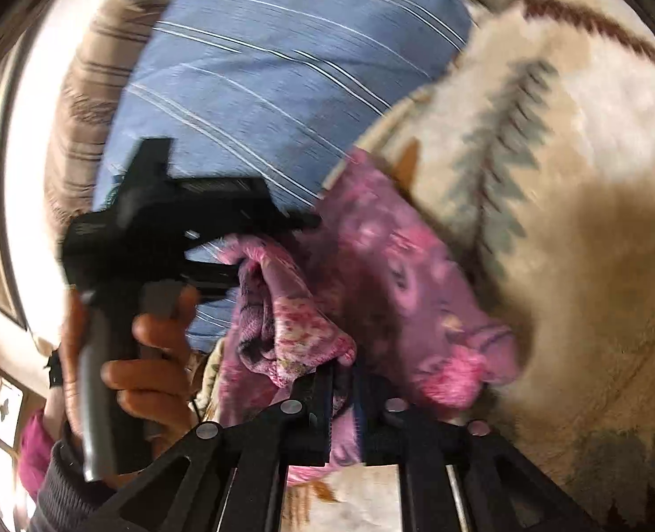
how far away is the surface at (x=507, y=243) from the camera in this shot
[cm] 9.8 cm.
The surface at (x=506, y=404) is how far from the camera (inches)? 2.8 in.
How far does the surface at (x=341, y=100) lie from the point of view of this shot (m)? 0.298 m.
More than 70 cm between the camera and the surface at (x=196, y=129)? No.
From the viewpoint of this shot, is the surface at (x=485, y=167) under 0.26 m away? Yes.
